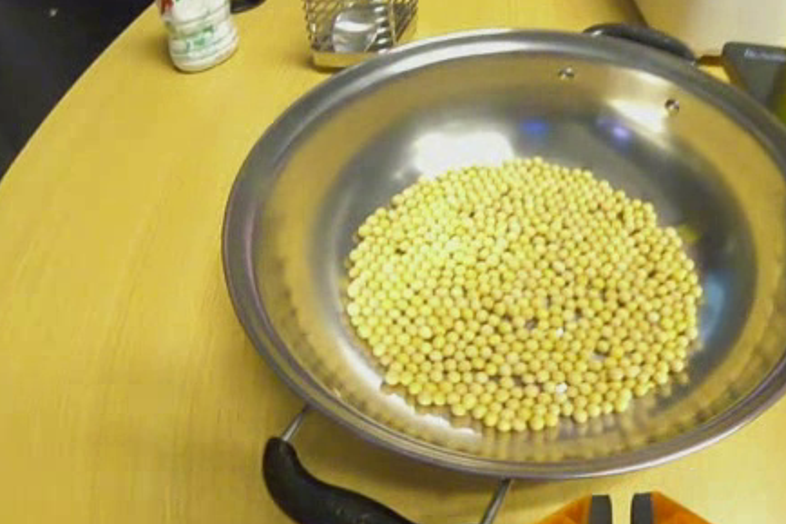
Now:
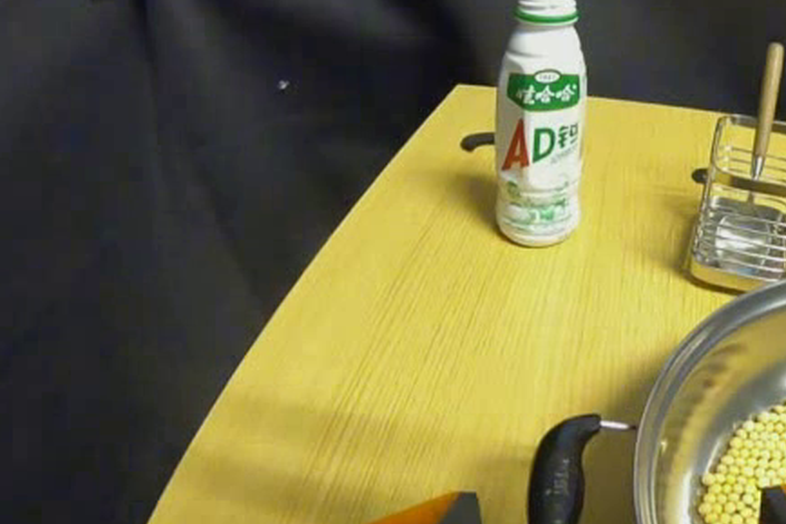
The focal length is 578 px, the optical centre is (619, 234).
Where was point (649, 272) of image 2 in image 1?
[284, 70]
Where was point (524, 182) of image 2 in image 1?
[174, 18]
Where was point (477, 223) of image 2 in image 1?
[160, 66]
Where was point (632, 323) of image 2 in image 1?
[252, 114]
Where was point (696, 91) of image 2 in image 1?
out of view
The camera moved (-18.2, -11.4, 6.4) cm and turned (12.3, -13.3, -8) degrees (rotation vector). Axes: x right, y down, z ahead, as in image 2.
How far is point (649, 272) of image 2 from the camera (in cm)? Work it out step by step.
Match in image 1: (284, 70)
Lens distortion: too large to triangulate
Depth ≈ 42.0 cm
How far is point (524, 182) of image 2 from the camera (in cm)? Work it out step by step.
Match in image 1: (174, 18)
Lens distortion: too large to triangulate
Depth ≈ 39.8 cm
